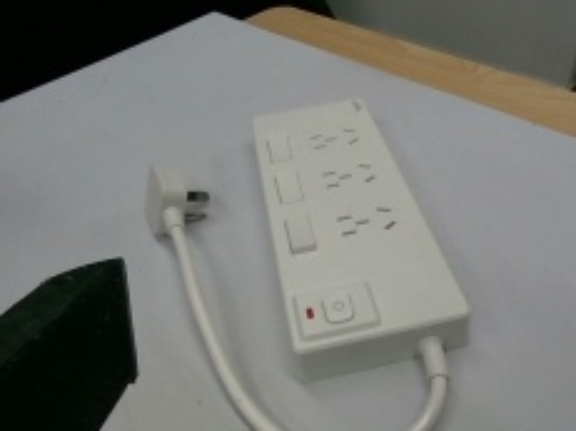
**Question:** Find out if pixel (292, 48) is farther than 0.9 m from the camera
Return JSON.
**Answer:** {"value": false}

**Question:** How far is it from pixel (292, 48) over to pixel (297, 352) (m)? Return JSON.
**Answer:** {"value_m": 0.382}

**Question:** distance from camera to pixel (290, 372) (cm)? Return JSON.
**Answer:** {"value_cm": 26.4}

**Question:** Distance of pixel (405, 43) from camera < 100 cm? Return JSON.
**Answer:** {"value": true}

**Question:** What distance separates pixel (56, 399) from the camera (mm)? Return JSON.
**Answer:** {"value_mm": 72}

